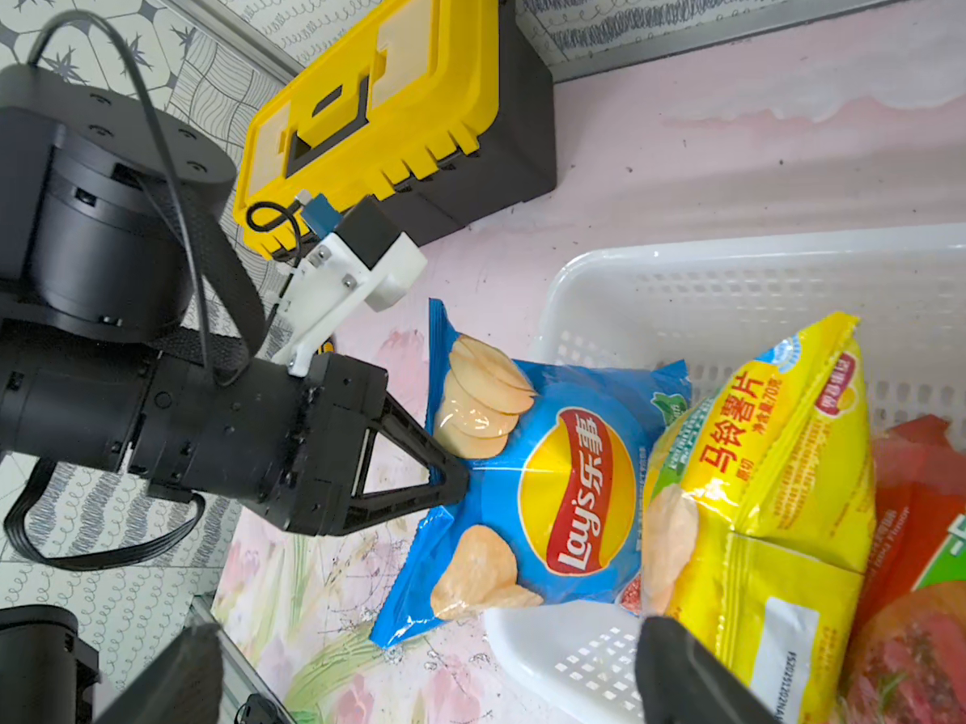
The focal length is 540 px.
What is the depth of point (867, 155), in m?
0.37
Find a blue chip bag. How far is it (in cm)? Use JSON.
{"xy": [552, 501], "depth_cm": 26.7}
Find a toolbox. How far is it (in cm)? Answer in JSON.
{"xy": [417, 120], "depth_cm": 45.6}
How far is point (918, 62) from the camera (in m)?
0.37
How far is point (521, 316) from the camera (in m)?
0.54
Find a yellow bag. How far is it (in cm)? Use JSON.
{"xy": [778, 477], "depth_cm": 19.8}
